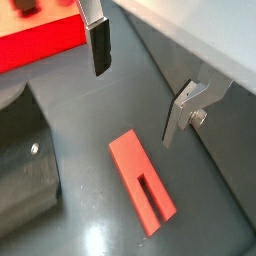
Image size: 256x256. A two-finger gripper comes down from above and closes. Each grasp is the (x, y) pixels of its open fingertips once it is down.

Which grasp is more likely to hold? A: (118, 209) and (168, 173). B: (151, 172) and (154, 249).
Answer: A

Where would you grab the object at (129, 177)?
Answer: [[118, 195], [157, 164]]

